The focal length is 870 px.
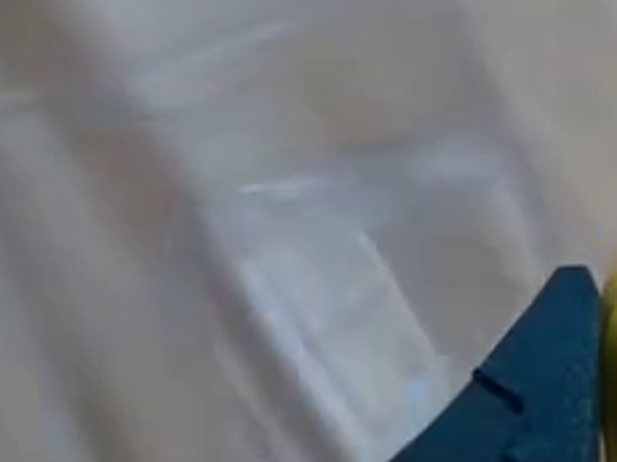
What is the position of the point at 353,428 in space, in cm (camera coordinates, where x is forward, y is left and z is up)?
(35.4, -2.0, -7.7)

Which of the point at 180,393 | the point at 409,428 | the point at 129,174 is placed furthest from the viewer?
the point at 129,174

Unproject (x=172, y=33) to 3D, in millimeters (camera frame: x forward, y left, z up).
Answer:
(424, 61, 93)

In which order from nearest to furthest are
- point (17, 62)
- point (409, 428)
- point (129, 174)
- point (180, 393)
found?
point (409, 428), point (180, 393), point (129, 174), point (17, 62)

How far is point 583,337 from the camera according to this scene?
0.262 ft

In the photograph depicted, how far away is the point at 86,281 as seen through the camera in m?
0.400

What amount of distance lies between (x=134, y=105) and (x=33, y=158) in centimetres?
4.9

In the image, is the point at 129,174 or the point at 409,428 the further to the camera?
the point at 129,174

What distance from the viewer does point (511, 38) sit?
379 mm

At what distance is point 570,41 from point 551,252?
98 millimetres

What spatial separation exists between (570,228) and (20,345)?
9.14 inches

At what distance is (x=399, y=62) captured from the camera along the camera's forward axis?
0.391 m

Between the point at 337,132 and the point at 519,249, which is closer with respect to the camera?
the point at 519,249

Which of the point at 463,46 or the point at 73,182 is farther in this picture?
the point at 73,182

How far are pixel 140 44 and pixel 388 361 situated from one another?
191 millimetres

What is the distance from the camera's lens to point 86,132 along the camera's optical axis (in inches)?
16.57

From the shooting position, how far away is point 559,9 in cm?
37.7

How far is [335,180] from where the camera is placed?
0.383 metres

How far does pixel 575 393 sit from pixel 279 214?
1.047ft

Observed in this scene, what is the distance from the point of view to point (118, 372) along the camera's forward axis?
386mm

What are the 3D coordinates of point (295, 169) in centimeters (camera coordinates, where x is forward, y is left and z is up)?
(39.0, 0.4, 2.7)

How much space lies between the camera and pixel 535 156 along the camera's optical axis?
14.26 inches

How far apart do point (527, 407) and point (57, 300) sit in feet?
1.162
